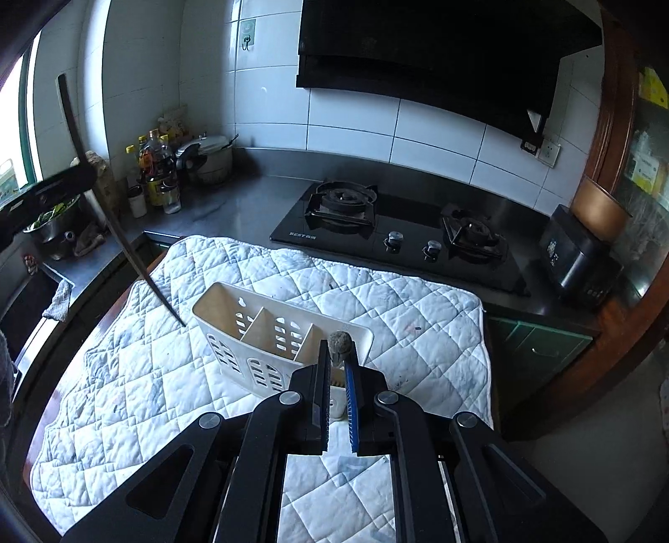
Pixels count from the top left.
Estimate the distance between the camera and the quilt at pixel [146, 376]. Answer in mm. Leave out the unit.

317

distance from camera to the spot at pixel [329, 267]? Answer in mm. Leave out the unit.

545

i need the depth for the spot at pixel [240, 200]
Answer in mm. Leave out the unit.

807

